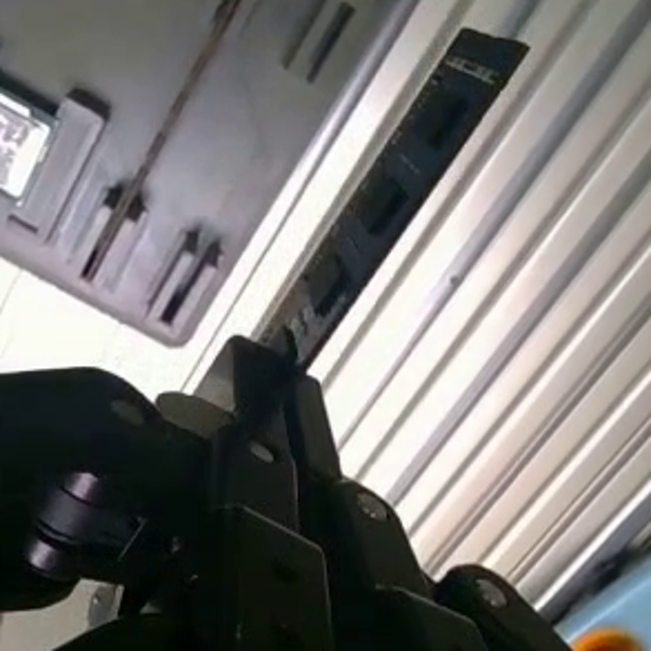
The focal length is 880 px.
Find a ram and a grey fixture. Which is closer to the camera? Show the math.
Ram: pixel (412, 163), depth ≈ 14.0 cm
Grey fixture: pixel (125, 29), depth ≈ 32.1 cm
Depths: 14.0 < 32.1
Closer: ram
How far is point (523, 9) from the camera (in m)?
0.323
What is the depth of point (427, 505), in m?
0.422
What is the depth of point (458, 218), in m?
0.358
